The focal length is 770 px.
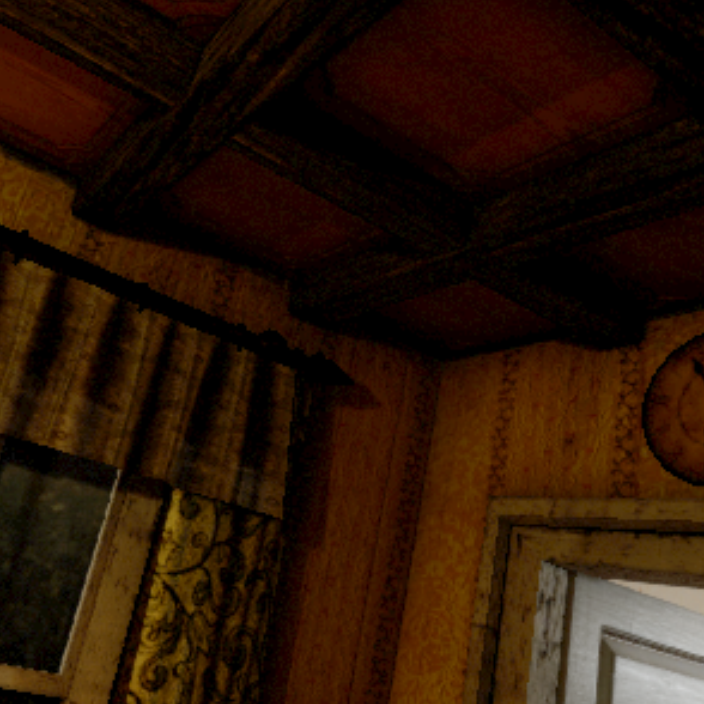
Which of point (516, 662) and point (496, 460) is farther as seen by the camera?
point (496, 460)

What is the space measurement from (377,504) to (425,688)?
64 centimetres

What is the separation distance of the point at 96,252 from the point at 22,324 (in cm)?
47

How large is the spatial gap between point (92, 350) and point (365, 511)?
1.24 meters

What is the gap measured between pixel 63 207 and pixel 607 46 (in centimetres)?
163

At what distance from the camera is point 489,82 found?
5.50 ft

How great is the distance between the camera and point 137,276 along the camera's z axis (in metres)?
2.46

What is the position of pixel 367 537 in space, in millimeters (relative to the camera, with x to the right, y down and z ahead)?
(34, 677, 2870)

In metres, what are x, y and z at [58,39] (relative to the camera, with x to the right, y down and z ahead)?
(-0.64, -0.68, 1.57)

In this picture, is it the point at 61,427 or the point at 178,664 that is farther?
the point at 178,664

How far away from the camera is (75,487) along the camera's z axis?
2.29 metres

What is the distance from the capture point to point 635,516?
2.28 meters

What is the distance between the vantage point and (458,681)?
8.58 ft

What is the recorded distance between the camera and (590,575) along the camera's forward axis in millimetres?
2600

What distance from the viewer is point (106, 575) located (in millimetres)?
2251

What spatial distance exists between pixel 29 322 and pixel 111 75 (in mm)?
737

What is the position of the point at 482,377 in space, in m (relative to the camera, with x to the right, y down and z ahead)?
(0.47, 0.09, 3.03)

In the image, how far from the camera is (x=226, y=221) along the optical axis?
2482 millimetres

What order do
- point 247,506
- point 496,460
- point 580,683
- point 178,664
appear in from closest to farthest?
point 178,664 < point 247,506 < point 580,683 < point 496,460

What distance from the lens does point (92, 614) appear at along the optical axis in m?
2.22

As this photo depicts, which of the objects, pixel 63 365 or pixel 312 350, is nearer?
pixel 63 365

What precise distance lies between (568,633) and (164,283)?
5.56 ft

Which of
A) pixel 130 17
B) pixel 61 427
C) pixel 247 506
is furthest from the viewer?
pixel 247 506
